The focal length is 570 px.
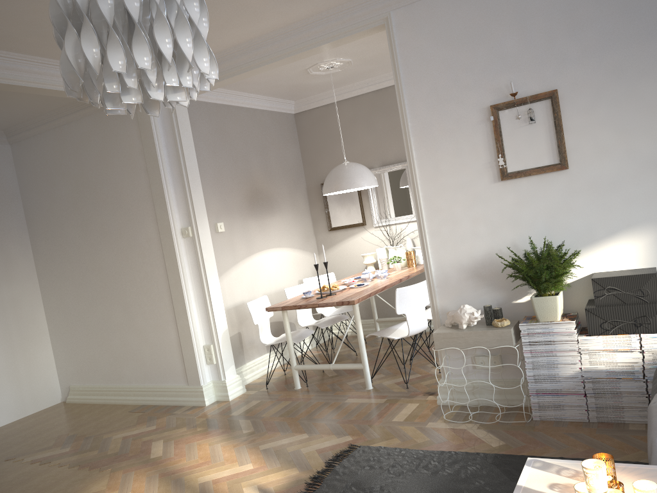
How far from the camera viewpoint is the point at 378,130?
6185mm

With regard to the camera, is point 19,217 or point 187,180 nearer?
point 187,180

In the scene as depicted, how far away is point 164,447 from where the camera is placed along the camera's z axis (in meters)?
4.02

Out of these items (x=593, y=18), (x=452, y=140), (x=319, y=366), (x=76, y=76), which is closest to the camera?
(x=76, y=76)

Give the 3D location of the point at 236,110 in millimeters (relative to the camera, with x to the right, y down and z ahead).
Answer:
(-929, -1466, 5739)

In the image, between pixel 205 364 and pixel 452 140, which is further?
pixel 205 364

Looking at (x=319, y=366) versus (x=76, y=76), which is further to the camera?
(x=319, y=366)

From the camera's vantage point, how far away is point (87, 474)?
3770 mm

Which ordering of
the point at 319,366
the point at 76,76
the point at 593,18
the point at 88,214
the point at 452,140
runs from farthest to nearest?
the point at 88,214 → the point at 319,366 → the point at 452,140 → the point at 593,18 → the point at 76,76

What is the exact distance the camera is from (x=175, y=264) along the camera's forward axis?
4.83 meters

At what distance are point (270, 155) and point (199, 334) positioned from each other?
2.22m

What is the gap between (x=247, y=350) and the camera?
5.46 metres

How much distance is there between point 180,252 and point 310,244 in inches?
83.1

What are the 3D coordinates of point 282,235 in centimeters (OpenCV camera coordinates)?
(-50, -22, 619)

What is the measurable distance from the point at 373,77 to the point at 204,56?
16.3 ft

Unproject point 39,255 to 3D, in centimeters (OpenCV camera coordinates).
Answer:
(-292, 0, 575)

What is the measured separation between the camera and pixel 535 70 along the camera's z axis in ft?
11.1

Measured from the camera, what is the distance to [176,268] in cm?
483

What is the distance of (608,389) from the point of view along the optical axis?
10.4 ft

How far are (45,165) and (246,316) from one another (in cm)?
243

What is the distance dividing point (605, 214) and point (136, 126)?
12.1 feet

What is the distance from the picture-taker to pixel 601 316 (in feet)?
10.3

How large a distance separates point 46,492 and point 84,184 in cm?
277
